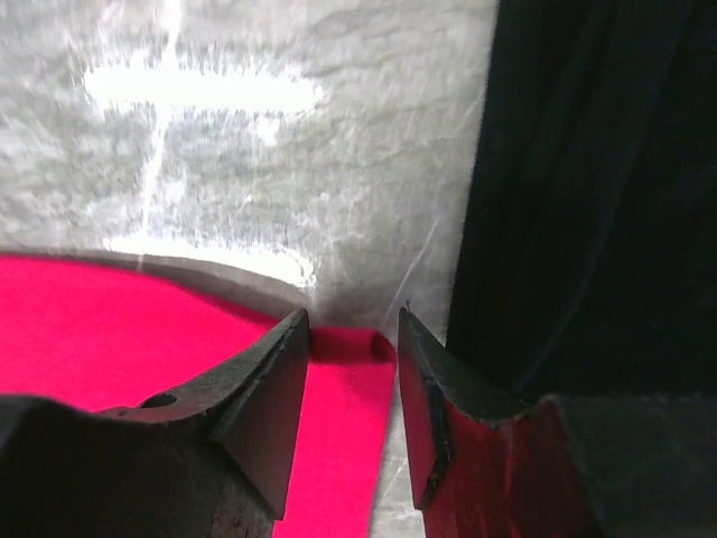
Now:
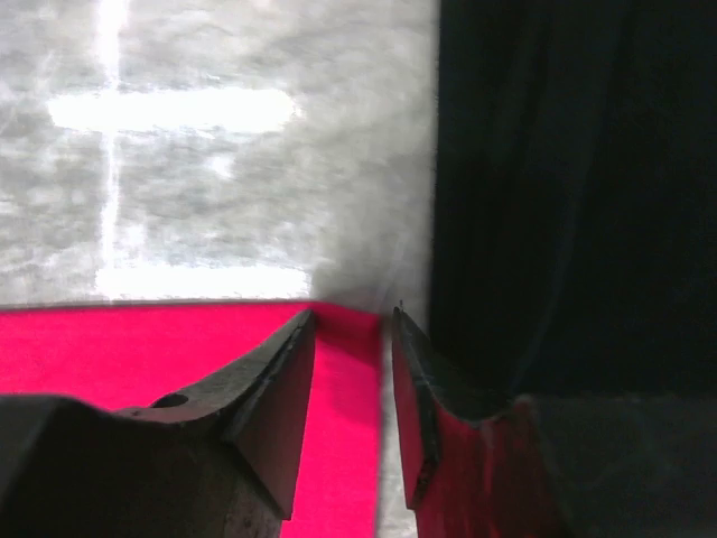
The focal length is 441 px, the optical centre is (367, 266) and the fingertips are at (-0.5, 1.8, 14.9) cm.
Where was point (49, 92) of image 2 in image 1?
[108, 42]
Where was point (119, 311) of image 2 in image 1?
[145, 273]
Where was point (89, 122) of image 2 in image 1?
[143, 76]
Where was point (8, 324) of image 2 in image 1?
[38, 270]
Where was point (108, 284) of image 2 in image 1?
[141, 237]
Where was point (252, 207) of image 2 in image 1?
[290, 175]
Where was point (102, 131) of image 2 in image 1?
[154, 86]
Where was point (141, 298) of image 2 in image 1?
[172, 255]
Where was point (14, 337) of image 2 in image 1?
[41, 285]
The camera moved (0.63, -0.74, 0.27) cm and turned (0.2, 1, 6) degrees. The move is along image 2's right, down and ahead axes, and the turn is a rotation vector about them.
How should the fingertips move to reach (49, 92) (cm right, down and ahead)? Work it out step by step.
In image 1: (108, 42)
Lens distortion: small
With the camera's turn undone = (108, 42) rotated by (-0.2, -1, -6) degrees = (76, 70)
Disparity in x = 76 - 49 = 27 px
Pixels from centre = 76 - 367 = -291 px
Depth = (focal length * move right - pixels from centre * move ahead) / disparity = (441 * 0.63 - (-291) * 0.27) / 27 = (277.83 - (-78.57)) / 27 = 356.4 / 27 = 13.2 cm
Right of the camera = (x - centre x) * depth / focal length = (49 - 367) * 13.2 / 441 = -9.5 cm
Down from the camera = (y - centre y) * depth / focal length = (92 - 266) * 13.2 / 441 = -5.2 cm
Offset = (right, down, depth) - fingertips = (-9.5, -5.2, 13.2) - (-0.5, 1.8, 14.9) = (-9.0, -7.0, -1.7) cm
Would the fingertips close on that exact spot? no
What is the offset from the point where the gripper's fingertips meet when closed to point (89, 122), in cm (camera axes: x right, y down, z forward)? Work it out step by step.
In image 1: (143, 76)
Lens distortion: small
With the camera's turn undone = (143, 76) rotated by (-0.2, -1, -6) degrees = (115, 101)
Disparity in x = 115 - 89 = 26 px
Pixels from centre = 115 - 367 = -252 px
Depth = (focal length * move right - pixels from centre * move ahead) / disparity = (441 * 0.63 - (-252) * 0.27) / 26 = (277.83 - (-68.04)) / 26 = 345.87 / 26 = 13.3 cm
Right of the camera = (x - centre x) * depth / focal length = (89 - 367) * 13.3 / 441 = -8.4 cm
Down from the camera = (y - centre y) * depth / focal length = (122 - 266) * 13.3 / 441 = -4.3 cm
Offset = (right, down, depth) - fingertips = (-8.4, -4.3, 13.3) - (-0.5, 1.8, 14.9) = (-7.9, -6.1, -1.6) cm
Would the fingertips close on that exact spot? no
